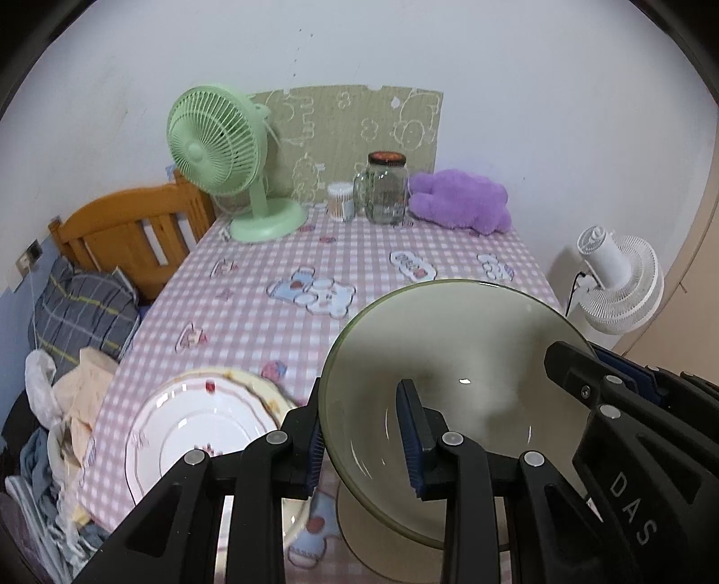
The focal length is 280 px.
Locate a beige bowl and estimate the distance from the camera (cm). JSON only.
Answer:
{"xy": [454, 360], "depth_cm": 13.5}

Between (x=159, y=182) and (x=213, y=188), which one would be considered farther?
(x=159, y=182)

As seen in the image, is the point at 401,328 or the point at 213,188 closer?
the point at 401,328

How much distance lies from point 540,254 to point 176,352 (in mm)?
872

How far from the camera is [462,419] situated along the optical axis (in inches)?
5.32

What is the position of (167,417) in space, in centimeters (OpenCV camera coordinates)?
(-20.3, 10.7, 22.1)

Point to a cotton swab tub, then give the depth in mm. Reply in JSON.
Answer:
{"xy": [339, 202], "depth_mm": 505}

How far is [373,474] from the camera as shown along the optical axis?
96 millimetres

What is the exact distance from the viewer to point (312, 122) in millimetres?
469

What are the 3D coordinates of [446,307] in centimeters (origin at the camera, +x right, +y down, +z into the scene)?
(4.1, -0.3, 13.1)

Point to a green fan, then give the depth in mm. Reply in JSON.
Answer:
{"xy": [224, 153], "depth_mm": 323}

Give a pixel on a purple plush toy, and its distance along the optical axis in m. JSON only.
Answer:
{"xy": [463, 200], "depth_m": 0.489}

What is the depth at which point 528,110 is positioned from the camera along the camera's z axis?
0.390 meters

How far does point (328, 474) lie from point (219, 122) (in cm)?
45.8

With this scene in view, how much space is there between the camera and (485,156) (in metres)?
0.493

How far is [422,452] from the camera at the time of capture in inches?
2.79

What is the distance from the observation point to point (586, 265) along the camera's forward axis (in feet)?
1.613

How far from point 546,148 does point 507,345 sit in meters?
0.617

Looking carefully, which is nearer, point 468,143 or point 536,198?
point 468,143

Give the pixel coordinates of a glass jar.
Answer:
[387, 189]

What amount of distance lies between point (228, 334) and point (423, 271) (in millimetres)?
310

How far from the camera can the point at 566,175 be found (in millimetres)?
482
